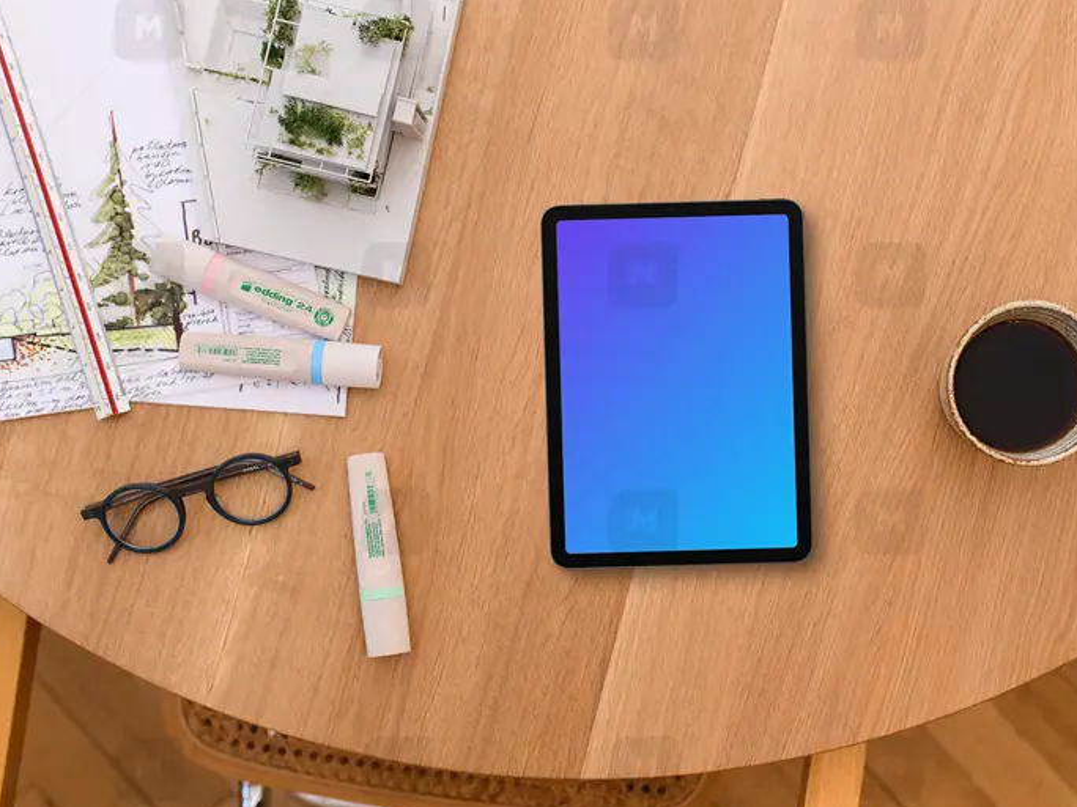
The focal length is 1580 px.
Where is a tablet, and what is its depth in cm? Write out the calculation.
Pixel: (676, 383)
Edges: (673, 203), (682, 562)
Size in pixels = √((682 - 673)² + (562 - 203)²) = 359 px
Real size ≈ 23.5 cm
Distance from the camera = focal length × real size / size in pixels = 1580 × 23.5 / 359 = 103.4 cm
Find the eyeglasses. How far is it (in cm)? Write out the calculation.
Pixel: (221, 491)
Edges: (85, 519), (312, 485)
Size in pixels = √((312 - 85)² + (519 - 485)²) = 230 px
Real size ≈ 15.1 cm
Distance from the camera = focal length × real size / size in pixels = 1580 × 15.1 / 230 = 103.7 cm
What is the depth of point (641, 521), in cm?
103.5
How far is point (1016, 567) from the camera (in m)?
1.034
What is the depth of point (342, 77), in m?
1.013
